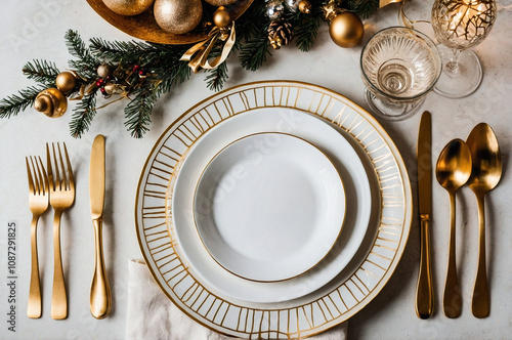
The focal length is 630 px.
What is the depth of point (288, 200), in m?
0.761
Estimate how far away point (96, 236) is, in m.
0.785
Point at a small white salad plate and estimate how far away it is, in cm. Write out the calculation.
Position in the image: (269, 207)
Endpoints: (203, 241), (338, 172)
Apparent span = sqrt((338 - 203)**2 + (241 - 172)**2) = 152 px
Actual span ~ 18.3 cm
Depth = focal length * actual span / apparent span = 630 * 18.3 / 152 = 75.8 cm
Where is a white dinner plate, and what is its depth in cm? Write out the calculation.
Position in the image: (260, 126)
Endpoints: (176, 237), (365, 169)
Apparent span = sqrt((365 - 176)**2 + (237 - 169)**2) = 201 px
Actual span ~ 23.8 cm
Depth = focal length * actual span / apparent span = 630 * 23.8 / 201 = 74.6 cm
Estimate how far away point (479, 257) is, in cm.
75.7
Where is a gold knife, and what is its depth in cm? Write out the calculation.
Position in the image: (424, 219)
Endpoints: (424, 317), (426, 111)
Apparent span = sqrt((426 - 424)**2 + (317 - 111)**2) = 206 px
Actual span ~ 25.1 cm
Depth = focal length * actual span / apparent span = 630 * 25.1 / 206 = 76.8 cm
